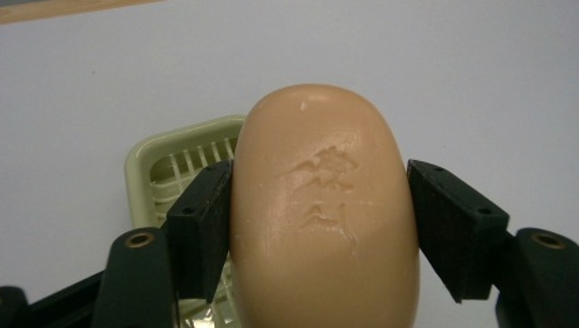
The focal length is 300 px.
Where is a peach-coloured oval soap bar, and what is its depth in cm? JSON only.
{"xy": [324, 245], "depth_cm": 7.3}
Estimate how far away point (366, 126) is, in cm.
9.0
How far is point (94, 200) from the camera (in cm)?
18.4
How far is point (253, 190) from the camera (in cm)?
8.2
